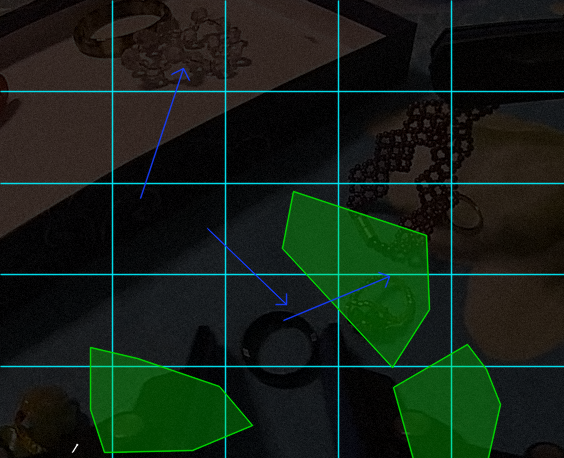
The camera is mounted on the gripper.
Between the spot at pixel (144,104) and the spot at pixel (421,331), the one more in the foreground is the spot at pixel (421,331).
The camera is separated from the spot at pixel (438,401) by 0.120 metres.
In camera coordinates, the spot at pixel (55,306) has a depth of 0.135 metres.
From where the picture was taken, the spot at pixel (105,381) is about 0.121 metres away.
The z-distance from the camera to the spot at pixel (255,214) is 0.162 metres.
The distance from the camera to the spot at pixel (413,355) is 0.130 metres.
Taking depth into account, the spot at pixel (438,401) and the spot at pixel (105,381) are 0.097 metres apart.
